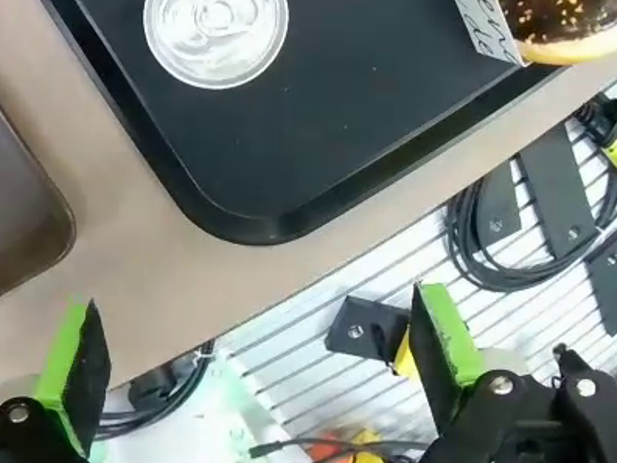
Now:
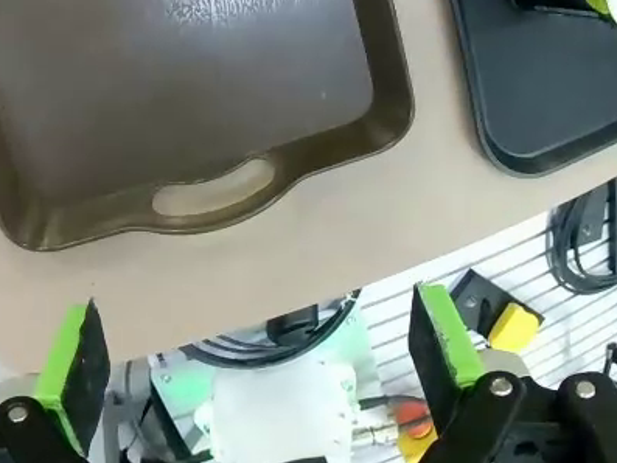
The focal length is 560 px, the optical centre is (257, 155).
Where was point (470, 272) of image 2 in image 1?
[348, 300]
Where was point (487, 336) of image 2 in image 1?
[392, 361]
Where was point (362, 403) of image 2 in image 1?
[253, 451]
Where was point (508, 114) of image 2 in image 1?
[233, 172]
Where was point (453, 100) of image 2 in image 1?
[148, 176]
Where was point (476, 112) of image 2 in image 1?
[176, 186]
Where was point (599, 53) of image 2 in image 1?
[361, 53]
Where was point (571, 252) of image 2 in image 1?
[479, 254]
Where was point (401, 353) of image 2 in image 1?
[295, 391]
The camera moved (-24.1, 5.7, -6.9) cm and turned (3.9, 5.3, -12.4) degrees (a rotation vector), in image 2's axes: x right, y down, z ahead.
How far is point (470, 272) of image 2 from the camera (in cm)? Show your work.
In image 1: (348, 300)
Lens distortion: too large to triangulate
Estimated depth ≈ 60.7 cm
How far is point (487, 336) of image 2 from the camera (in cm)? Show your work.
In image 1: (392, 361)
Lens distortion: too large to triangulate
Estimated depth ≈ 61.9 cm
